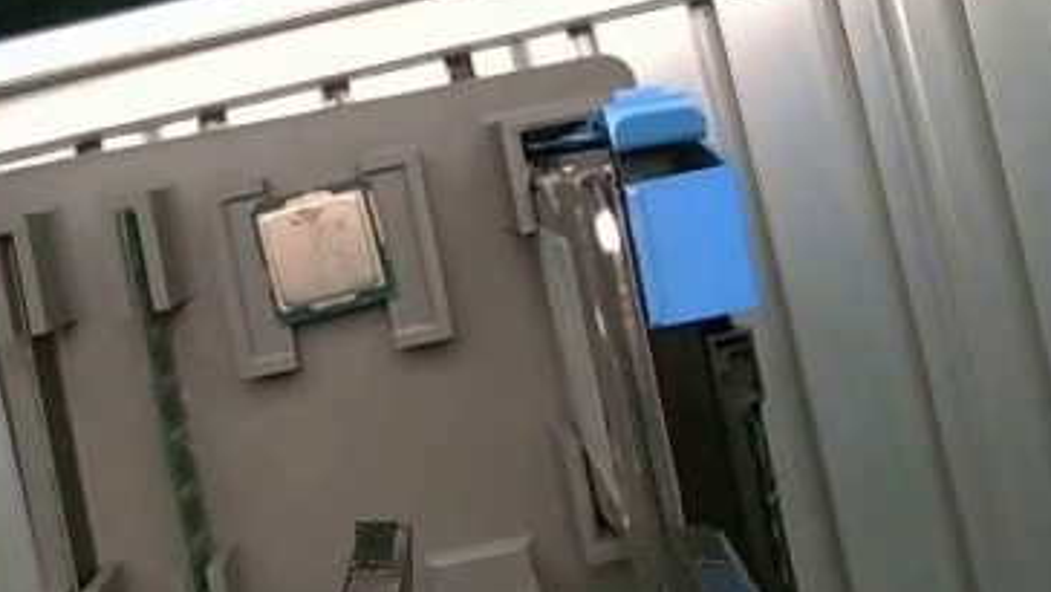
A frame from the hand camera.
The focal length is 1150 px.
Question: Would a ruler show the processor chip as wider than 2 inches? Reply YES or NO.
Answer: NO.

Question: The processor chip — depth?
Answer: Approximately 13.4 inches.

